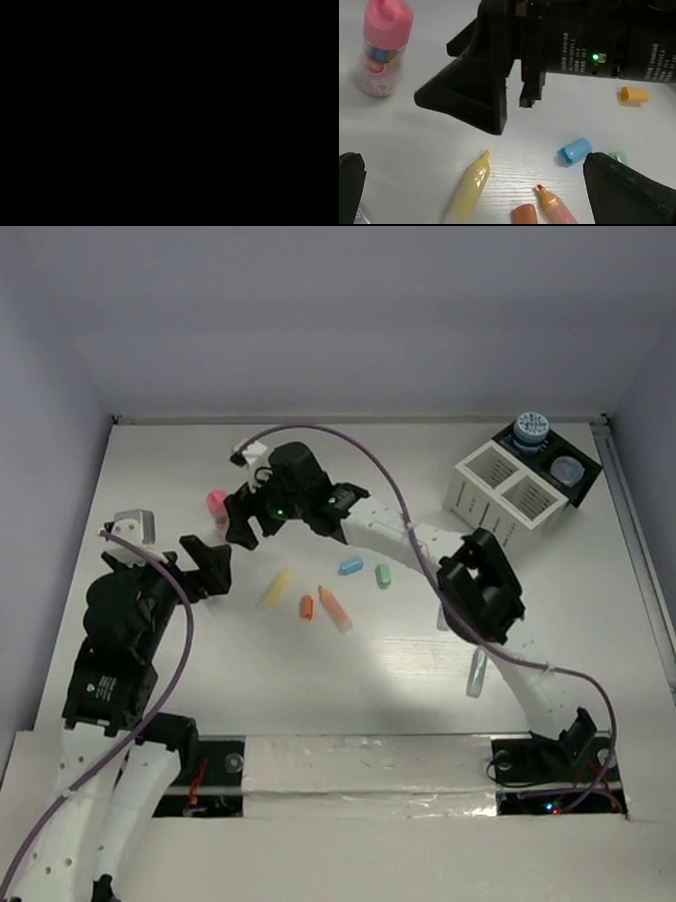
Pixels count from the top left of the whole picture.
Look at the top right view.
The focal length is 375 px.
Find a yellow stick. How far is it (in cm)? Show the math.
Position in the image: (468, 190)
Edge pixels: (458, 186), (479, 196)
Size in the image = √((479 - 458)² + (196 - 186)²) = 23 px
Physical size ≈ 2.4 cm
Distance = focal length · physical size / size in the image = 375 · 2.4 / 23 = 39.1 cm
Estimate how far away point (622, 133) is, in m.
0.52
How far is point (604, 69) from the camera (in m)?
0.26
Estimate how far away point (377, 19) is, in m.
0.31
